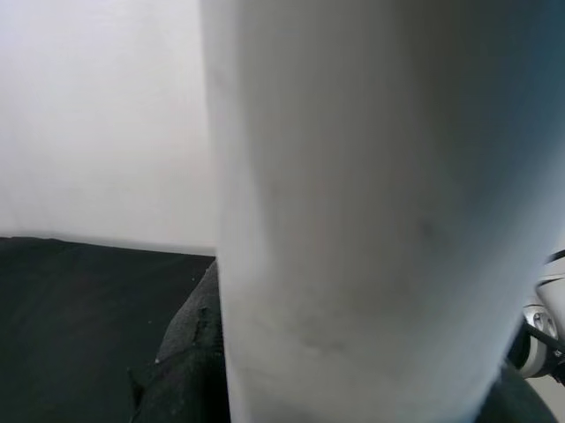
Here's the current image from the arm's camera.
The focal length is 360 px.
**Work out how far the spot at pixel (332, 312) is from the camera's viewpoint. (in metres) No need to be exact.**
0.06 m

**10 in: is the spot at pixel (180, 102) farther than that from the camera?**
yep

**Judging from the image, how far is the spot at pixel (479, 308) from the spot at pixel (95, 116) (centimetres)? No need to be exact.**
54 cm

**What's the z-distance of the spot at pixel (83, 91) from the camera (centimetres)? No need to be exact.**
47 cm

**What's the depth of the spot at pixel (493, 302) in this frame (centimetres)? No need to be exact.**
6 cm

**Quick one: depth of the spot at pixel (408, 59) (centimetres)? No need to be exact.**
7 cm

